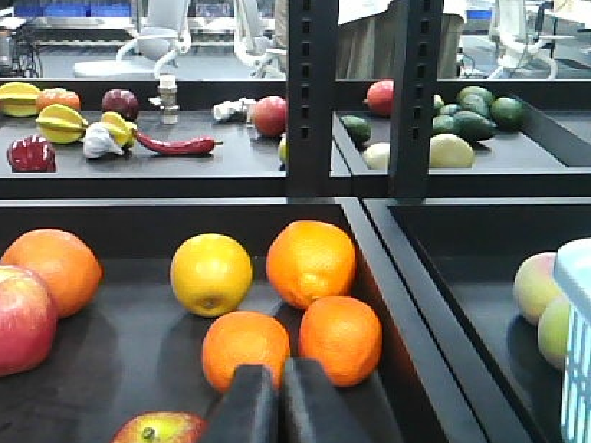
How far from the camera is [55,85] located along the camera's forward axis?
1571 millimetres

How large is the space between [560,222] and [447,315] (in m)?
0.357

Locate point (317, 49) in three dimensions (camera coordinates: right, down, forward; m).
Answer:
(0.025, -0.200, 0.830)

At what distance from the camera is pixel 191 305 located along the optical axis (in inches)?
27.86

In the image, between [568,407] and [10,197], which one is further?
[10,197]

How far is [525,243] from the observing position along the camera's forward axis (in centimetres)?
89.2

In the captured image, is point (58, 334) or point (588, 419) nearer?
point (588, 419)

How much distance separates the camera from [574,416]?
519 mm

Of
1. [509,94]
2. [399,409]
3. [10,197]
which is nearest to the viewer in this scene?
[399,409]

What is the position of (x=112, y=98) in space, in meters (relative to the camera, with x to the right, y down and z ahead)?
(-0.377, -0.253, 1.462)

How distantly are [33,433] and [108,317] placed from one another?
192 mm

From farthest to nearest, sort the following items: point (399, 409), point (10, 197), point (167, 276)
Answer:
1. point (10, 197)
2. point (167, 276)
3. point (399, 409)

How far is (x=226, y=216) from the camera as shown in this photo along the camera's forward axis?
85.8 centimetres

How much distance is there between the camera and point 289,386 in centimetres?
10.6

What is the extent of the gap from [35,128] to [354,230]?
2.962ft

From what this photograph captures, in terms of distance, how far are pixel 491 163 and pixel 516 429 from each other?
87.5 cm

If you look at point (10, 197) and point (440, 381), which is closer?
point (440, 381)

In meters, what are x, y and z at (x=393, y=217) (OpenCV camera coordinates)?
(0.119, -0.004, 0.868)

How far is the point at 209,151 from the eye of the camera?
1303mm

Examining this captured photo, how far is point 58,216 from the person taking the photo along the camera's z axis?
838 millimetres

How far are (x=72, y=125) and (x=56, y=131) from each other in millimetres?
36

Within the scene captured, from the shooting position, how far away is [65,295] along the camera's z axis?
68.2cm

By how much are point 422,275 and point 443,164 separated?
486 millimetres
